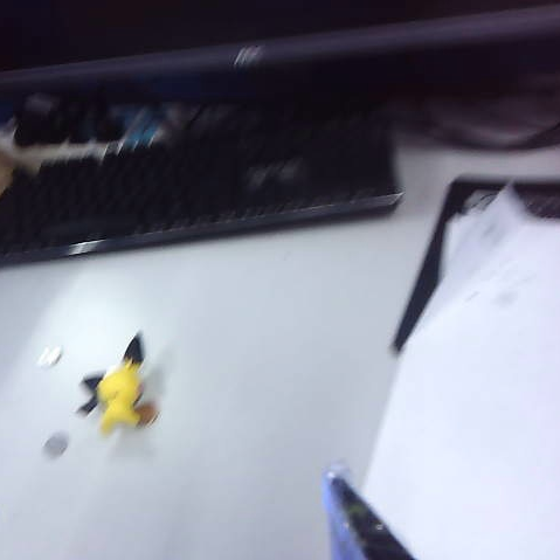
From the wrist camera view, how far is the grey coin @ (55, 446) from the fingertips?
Answer:
The gap from the gripper tips to the grey coin @ (55, 446) is around 35.1 cm.
